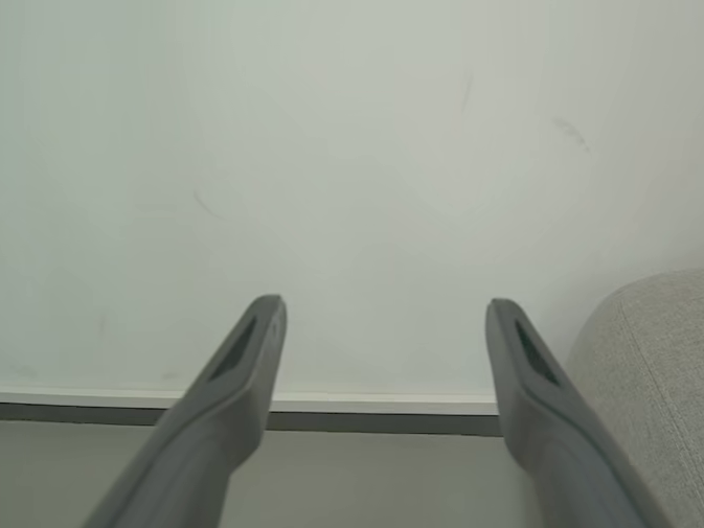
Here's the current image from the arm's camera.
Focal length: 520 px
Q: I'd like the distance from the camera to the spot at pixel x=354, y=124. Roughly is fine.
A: Approx. 56cm.
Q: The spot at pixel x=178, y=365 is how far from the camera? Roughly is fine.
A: Approx. 77cm.
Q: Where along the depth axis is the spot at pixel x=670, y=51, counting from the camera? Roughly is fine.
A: Approx. 46cm.
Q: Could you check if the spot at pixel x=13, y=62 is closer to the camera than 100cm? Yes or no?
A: Yes.
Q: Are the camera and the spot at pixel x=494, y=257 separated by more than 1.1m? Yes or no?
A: No.
